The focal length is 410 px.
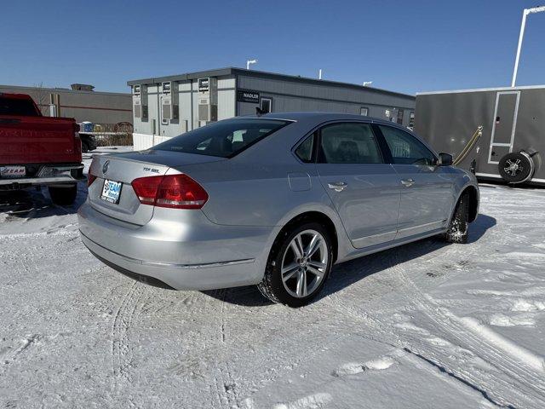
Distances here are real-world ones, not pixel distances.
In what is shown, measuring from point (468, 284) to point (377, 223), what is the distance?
3.45 ft

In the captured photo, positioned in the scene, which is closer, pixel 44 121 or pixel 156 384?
pixel 156 384

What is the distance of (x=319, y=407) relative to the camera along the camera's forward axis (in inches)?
84.7

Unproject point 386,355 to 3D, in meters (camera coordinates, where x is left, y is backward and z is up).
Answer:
(-0.73, -2.64, -0.97)

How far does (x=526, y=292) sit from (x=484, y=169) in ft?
30.6

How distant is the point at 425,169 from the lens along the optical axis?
15.0 ft

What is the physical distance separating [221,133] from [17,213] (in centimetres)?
462

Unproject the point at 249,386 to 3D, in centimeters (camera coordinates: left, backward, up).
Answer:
(13, -234, -103)

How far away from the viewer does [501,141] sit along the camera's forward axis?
11.5 m

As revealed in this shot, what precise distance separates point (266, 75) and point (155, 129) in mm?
8730

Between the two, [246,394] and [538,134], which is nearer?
[246,394]

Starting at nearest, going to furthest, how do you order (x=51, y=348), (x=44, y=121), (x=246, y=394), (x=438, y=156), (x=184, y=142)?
(x=246, y=394), (x=51, y=348), (x=184, y=142), (x=438, y=156), (x=44, y=121)

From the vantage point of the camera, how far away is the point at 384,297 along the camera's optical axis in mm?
3596

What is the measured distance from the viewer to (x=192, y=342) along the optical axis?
2.80m

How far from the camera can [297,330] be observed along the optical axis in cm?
299

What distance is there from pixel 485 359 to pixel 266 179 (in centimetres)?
186

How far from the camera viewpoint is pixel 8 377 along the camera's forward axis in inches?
93.3

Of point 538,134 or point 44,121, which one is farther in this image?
point 538,134

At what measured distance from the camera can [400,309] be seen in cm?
335

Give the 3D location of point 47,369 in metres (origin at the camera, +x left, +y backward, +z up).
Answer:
(1.34, -2.46, -0.98)

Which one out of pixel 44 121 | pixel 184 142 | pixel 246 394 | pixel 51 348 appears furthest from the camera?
pixel 44 121

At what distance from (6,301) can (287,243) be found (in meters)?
2.33

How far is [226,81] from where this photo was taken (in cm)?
1897
